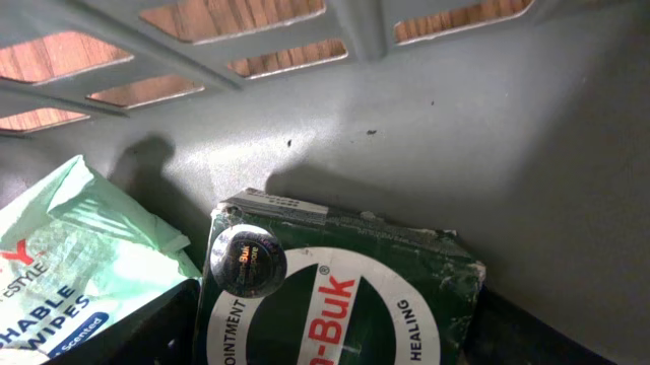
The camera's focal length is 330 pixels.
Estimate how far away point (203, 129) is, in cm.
10.3
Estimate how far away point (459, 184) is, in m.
0.091
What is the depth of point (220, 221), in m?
0.073
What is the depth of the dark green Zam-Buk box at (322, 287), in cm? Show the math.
True size ≈ 6.1 cm
Opposite edges: (203, 274), (474, 304)
Size in pixels = √((474 − 203)² + (304 − 274)²) = 273 px
Distance = focal length × true size ÷ size in pixels = 330 × 6.1 ÷ 273 = 7.4 cm
